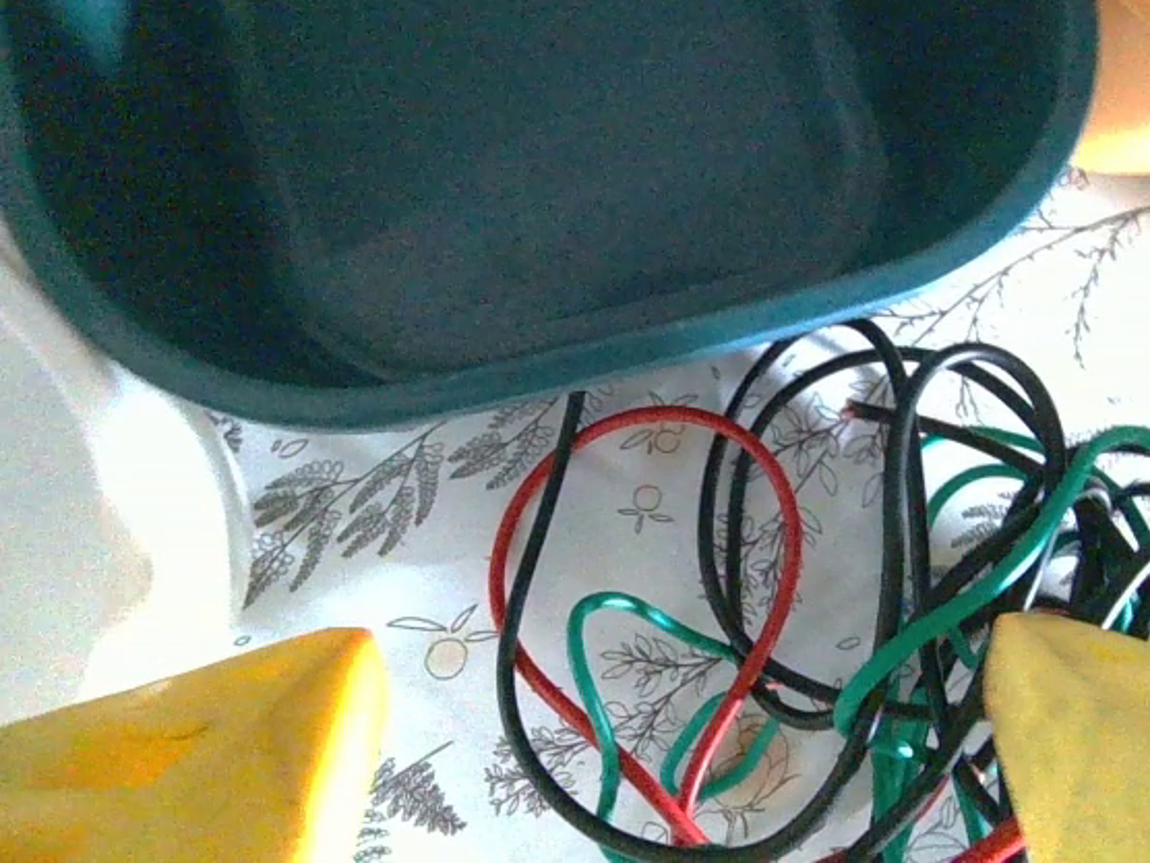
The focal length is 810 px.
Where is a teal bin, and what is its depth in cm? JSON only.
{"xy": [383, 147], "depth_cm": 17.7}
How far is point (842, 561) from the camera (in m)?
0.173
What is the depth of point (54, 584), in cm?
10.1
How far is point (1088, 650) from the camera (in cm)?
7.9
